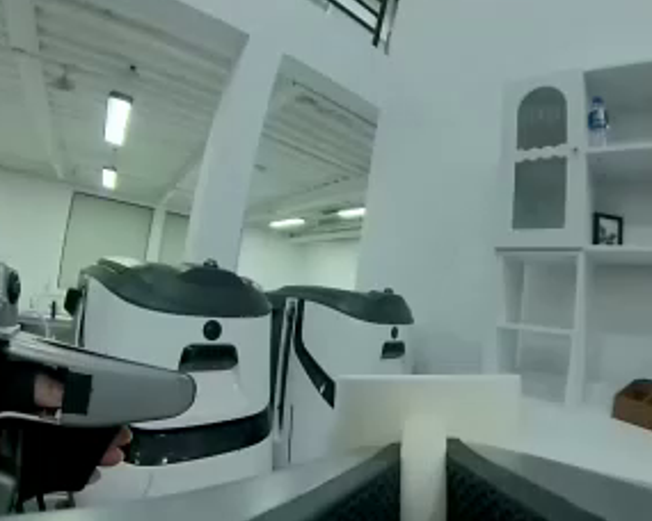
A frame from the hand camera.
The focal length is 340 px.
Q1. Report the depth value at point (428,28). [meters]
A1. About 1.999 m from the camera.

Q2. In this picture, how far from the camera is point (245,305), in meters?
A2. I'd say 1.013 m.

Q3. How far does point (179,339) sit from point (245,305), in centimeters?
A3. Close to 21.0 cm.

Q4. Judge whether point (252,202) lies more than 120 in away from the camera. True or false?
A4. true

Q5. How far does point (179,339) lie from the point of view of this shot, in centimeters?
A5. 87.4 cm, roughly.

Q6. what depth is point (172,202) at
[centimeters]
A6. It's about 571.8 cm away.

